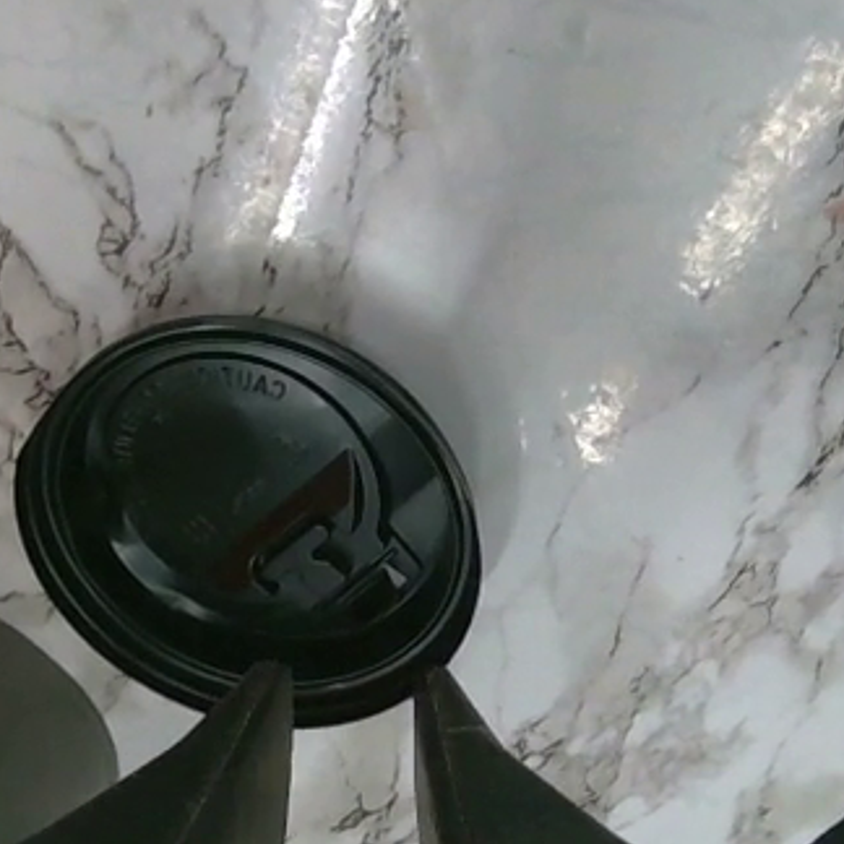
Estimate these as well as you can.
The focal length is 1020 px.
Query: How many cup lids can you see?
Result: I can see one cup lid.
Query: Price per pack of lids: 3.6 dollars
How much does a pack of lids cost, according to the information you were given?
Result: A pack of lids costs 3.6 dollars.
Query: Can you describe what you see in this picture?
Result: A black plastic cup lid is on a glossy white marble-patterned surface, with the two dark tips of my gripper at the bottom of the view.
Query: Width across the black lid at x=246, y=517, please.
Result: Somewhere near 3.7 in.
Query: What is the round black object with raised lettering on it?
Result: A plastic cup lid
